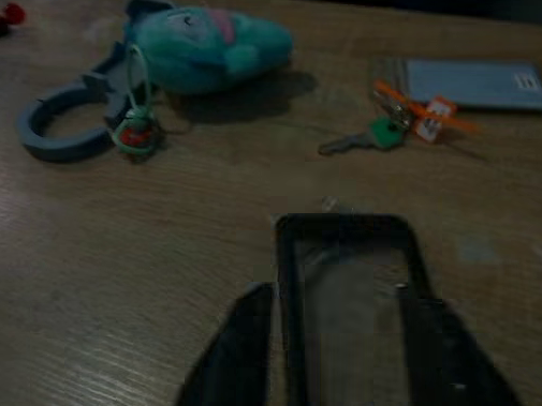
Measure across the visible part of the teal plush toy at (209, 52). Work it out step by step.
Actual size ≈ 9.9 cm
Edge pixels: (127, 40), (282, 64)
Apparent size = √((282 − 127)² + (64 − 40)²) = 157 px
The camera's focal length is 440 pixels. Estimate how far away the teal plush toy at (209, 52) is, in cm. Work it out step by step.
Depth = focal length × actual size / apparent size = 440 × 9.9 / 157 = 27.7 cm
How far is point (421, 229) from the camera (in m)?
0.232
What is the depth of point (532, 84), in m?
0.305
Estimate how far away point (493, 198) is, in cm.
24.6
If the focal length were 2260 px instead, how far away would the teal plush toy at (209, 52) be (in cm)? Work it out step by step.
Depth = focal length × actual size / apparent size = 2260 × 9.9 / 157 = 142.5 cm
